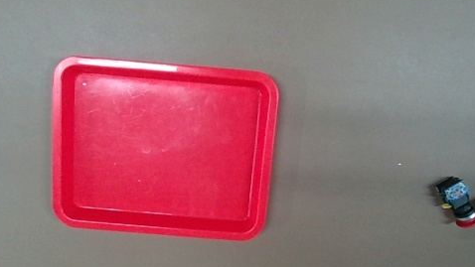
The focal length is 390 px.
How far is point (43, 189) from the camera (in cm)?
61.9
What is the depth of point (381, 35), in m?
0.58
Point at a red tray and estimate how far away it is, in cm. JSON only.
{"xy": [164, 146], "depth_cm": 60.9}
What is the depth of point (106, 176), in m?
0.62
